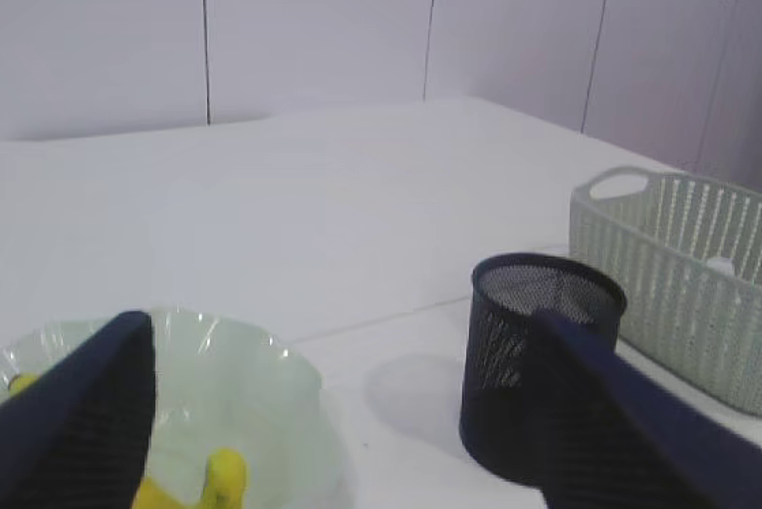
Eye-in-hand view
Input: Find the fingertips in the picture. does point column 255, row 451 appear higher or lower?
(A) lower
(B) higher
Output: (A) lower
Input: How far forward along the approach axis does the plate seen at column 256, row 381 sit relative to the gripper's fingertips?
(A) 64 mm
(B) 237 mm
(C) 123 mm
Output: (B) 237 mm
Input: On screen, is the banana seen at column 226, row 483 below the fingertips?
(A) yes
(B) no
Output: (A) yes
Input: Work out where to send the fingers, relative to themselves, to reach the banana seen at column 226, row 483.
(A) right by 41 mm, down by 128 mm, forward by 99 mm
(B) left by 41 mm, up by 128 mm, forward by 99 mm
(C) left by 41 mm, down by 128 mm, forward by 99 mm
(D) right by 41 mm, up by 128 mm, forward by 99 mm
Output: (C) left by 41 mm, down by 128 mm, forward by 99 mm
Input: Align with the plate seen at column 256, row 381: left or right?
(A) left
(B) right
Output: (A) left
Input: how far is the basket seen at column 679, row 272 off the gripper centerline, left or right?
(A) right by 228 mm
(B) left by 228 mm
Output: (A) right by 228 mm
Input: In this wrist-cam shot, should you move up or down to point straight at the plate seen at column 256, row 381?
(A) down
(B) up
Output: (A) down
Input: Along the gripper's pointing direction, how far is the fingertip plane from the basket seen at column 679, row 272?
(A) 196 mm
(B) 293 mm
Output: (B) 293 mm
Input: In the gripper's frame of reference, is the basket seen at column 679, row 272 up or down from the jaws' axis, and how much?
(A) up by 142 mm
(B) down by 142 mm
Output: (B) down by 142 mm
